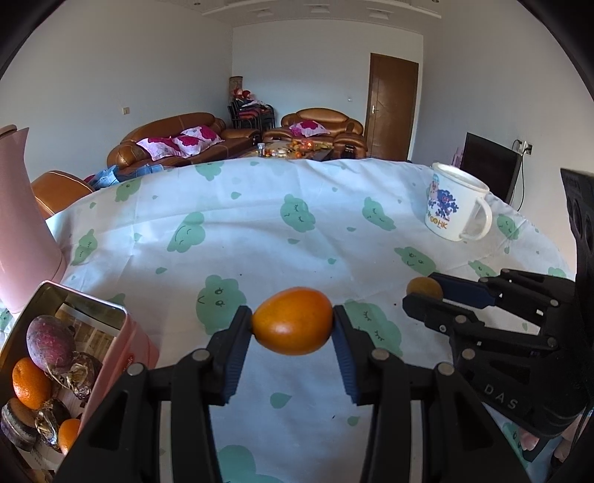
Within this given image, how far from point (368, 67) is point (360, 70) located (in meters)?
0.171

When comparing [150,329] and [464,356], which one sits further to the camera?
[150,329]

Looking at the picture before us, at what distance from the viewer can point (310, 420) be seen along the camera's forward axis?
0.368ft

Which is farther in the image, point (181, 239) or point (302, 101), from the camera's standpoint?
point (302, 101)

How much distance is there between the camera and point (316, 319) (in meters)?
0.098

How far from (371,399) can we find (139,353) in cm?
14.0

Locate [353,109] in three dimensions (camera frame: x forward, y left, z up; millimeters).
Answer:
(3310, -1104, 2545)

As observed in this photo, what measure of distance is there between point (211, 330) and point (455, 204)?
325mm

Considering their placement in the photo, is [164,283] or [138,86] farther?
[138,86]

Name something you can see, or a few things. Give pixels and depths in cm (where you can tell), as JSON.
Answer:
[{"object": "orange fruit", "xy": [293, 321], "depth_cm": 9.6}, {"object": "pink tin box", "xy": [111, 356], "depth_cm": 9.0}, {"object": "purple fruit", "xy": [50, 343]}]

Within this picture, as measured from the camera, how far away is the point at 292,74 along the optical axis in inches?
123.28

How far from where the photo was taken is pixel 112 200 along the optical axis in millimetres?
253

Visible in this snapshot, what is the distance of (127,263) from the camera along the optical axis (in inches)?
8.61

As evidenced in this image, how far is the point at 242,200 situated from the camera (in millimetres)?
297

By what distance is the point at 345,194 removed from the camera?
1.049ft

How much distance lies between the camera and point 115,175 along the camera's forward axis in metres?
0.911

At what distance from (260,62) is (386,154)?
2951mm

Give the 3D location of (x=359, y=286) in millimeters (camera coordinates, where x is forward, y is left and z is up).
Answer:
(204, -64, -30)
